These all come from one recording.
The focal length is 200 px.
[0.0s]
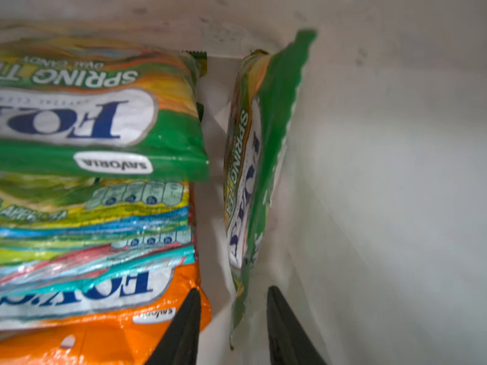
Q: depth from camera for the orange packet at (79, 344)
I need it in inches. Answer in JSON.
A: {"value_in": 3.9}
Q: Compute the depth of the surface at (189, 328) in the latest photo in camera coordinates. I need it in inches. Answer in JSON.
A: {"value_in": 2.7}
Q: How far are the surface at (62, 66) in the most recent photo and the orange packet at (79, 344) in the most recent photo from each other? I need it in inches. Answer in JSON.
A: {"value_in": 5.0}
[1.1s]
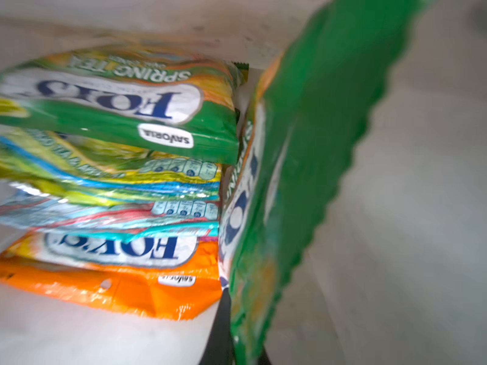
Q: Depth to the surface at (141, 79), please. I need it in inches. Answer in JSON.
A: {"value_in": 4.3}
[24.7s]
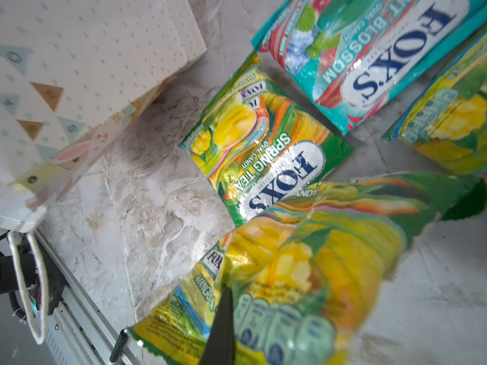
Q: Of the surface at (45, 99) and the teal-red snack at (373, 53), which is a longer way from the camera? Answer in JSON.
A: {"value": "teal-red snack at (373, 53)"}
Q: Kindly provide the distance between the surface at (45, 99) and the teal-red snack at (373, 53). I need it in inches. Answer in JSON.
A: {"value_in": 9.6}
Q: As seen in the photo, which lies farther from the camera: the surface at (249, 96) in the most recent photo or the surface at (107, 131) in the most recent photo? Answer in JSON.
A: {"value": "surface at (249, 96) in the most recent photo"}
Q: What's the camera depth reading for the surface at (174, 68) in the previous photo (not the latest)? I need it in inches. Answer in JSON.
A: {"value_in": 4.6}
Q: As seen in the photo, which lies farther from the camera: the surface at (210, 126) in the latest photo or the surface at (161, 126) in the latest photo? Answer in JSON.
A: {"value": "surface at (161, 126) in the latest photo"}
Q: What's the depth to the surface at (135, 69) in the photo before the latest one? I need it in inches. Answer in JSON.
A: {"value_in": 4.4}
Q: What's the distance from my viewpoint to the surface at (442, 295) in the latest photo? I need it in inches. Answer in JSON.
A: {"value_in": 6.3}
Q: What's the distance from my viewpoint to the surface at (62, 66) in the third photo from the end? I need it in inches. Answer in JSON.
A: {"value_in": 3.5}
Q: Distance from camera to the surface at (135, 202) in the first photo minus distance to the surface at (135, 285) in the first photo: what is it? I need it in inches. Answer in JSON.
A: {"value_in": -1.2}
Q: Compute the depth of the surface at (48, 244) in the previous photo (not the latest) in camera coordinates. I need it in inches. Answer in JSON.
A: {"value_in": 4.8}
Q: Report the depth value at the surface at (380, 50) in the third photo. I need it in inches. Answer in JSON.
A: {"value_in": 6.7}
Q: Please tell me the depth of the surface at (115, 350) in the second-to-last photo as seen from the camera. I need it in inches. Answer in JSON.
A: {"value_in": 4.3}
